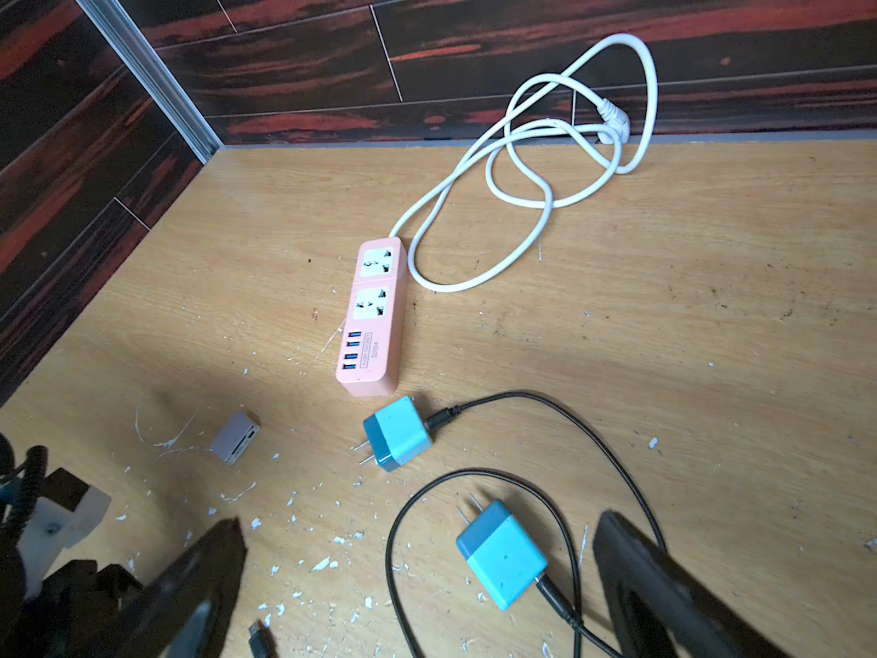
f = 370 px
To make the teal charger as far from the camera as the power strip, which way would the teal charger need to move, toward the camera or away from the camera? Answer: Away from the camera.
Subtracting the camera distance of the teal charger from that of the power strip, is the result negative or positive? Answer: Positive.
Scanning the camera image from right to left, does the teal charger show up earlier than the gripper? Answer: Yes.
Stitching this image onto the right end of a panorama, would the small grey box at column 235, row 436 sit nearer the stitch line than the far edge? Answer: Yes.
